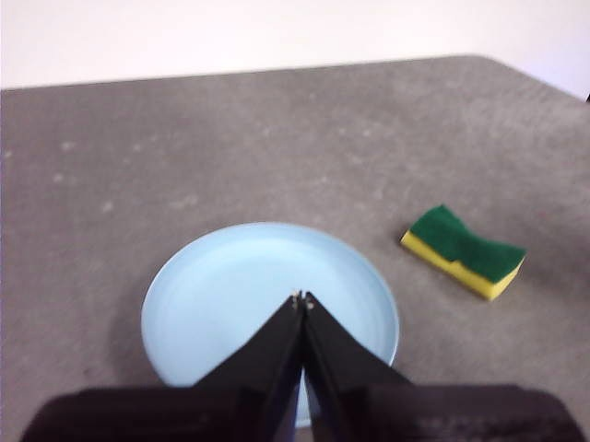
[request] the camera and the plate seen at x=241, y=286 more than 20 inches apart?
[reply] no
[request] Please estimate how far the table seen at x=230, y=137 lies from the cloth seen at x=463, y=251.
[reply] It comes to 13.7 inches.
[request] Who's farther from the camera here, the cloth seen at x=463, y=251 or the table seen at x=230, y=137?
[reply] That's the table.
